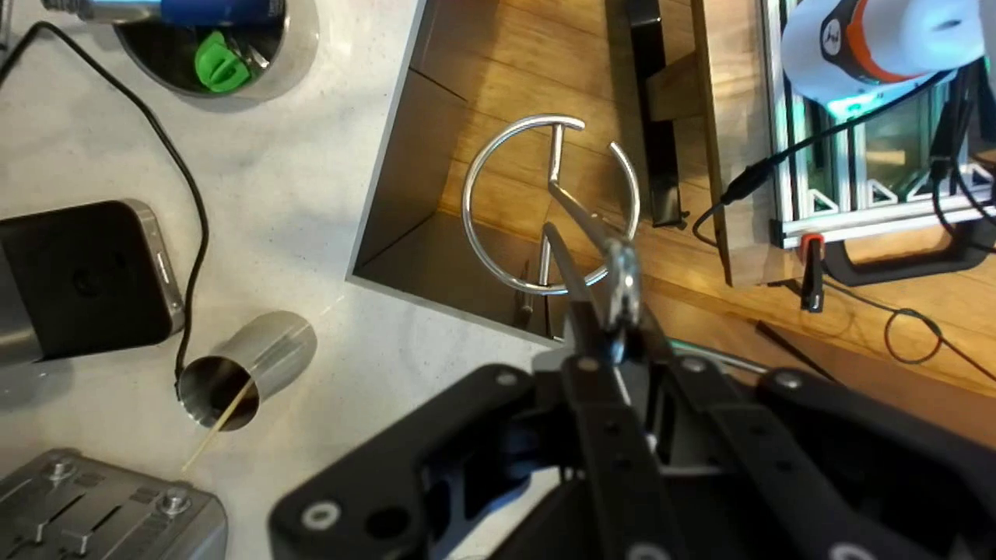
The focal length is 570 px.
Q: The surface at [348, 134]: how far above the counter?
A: About 0mm.
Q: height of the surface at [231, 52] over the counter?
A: About 53mm.
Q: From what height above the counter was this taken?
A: About 664mm.
